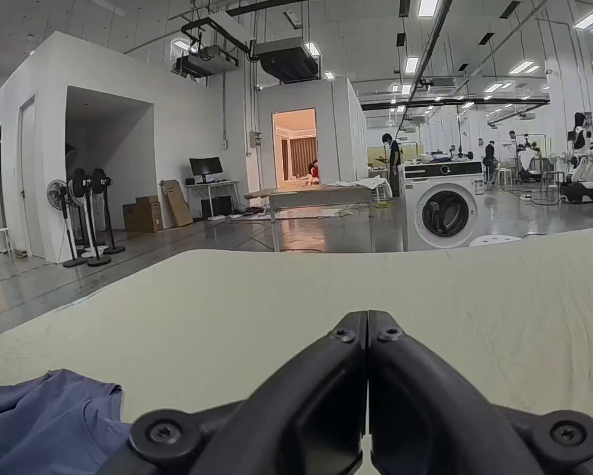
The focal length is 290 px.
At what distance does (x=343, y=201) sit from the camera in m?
1.970

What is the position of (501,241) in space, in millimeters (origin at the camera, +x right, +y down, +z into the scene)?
(988, 54, 1183)

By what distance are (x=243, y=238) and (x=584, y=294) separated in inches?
158.73

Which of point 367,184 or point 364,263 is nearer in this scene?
point 364,263

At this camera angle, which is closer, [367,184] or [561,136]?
[367,184]

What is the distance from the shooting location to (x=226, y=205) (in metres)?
6.264

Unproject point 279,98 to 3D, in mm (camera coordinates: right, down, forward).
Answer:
(-555, -3423, 6780)

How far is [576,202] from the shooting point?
10.219 feet

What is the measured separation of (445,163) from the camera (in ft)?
5.846

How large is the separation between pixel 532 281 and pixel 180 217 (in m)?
5.674

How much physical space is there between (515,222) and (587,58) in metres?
5.693

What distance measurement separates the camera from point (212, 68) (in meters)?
5.795

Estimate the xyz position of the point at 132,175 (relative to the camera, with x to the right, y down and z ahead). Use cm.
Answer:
(-330.8, -105.7, 522.3)

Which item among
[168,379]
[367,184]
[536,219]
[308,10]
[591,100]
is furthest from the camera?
[308,10]

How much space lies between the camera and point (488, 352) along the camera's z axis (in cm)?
35.1

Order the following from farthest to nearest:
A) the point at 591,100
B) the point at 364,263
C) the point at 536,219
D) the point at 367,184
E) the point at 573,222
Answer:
the point at 591,100, the point at 536,219, the point at 573,222, the point at 367,184, the point at 364,263

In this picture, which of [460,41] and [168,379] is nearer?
[168,379]

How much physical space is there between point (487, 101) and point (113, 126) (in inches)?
358.79

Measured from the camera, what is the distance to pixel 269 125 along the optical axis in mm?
6980

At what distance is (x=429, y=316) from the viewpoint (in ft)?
1.626

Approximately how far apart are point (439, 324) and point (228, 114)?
22.982ft

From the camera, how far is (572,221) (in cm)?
244.1

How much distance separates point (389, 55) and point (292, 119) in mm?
3873
